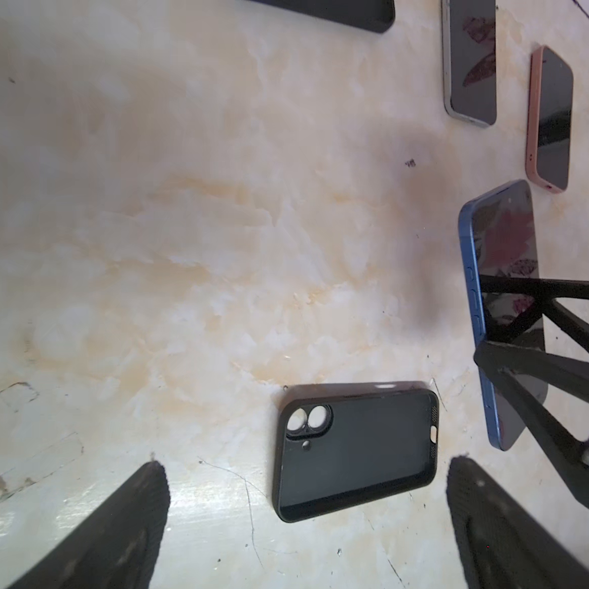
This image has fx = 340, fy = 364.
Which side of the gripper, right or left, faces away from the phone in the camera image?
Left
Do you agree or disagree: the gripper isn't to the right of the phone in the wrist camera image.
Agree
